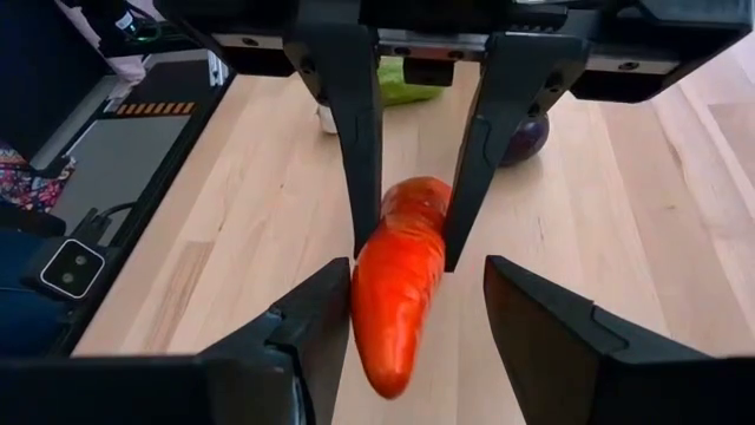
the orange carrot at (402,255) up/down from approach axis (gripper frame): Up 0.011 meters.
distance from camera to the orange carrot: 0.099 meters.
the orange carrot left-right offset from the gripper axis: Left 0.003 meters.
